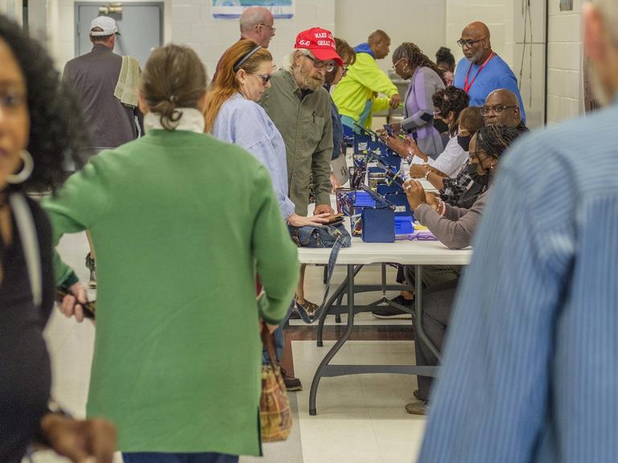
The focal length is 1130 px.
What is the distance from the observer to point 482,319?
1279 millimetres

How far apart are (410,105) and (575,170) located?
778 cm

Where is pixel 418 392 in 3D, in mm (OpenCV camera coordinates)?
(465, 689, 4833)

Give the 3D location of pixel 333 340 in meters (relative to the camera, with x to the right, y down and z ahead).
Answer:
(0.13, 0.57, 5.90)

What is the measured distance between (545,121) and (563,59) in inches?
23.2

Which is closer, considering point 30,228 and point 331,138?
point 30,228

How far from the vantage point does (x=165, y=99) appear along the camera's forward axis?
253 cm

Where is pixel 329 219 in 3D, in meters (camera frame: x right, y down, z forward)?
(0.08, -0.05, 4.58)

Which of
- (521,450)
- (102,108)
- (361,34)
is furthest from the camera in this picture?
(361,34)

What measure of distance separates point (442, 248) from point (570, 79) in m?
2.80

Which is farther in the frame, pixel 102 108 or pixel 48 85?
pixel 102 108

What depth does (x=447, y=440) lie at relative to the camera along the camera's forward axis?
50.9 inches

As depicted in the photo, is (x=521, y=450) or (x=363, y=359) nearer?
(x=521, y=450)

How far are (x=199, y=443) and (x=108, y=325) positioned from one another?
1.04 ft

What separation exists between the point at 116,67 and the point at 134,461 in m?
5.18

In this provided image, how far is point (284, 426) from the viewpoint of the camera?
2.74 m

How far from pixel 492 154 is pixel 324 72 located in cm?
93

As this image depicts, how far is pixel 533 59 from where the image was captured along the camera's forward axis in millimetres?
7892

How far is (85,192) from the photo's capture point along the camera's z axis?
2.38m

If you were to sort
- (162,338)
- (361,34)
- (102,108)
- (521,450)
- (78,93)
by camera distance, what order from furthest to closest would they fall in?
(361,34) → (102,108) → (162,338) → (78,93) → (521,450)

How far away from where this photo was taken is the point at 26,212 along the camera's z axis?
146cm

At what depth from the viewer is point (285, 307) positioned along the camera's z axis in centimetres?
262

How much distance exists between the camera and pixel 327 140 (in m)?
5.50
